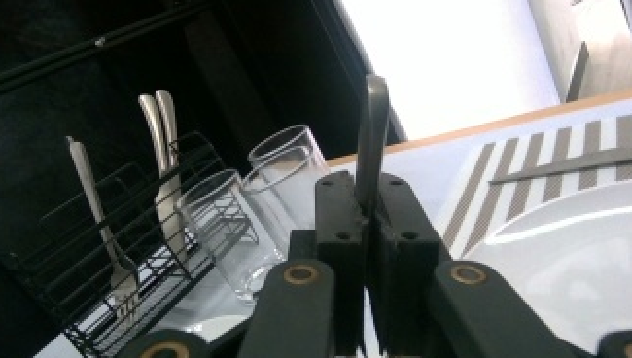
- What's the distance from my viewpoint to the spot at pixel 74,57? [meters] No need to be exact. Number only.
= 1.18
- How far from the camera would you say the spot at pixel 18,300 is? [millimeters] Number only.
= 1099
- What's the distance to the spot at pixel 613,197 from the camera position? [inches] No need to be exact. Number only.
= 10
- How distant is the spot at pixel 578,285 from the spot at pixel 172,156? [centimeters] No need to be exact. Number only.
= 41
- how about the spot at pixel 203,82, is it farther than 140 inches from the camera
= No
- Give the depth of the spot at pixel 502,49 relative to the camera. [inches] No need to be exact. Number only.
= 66
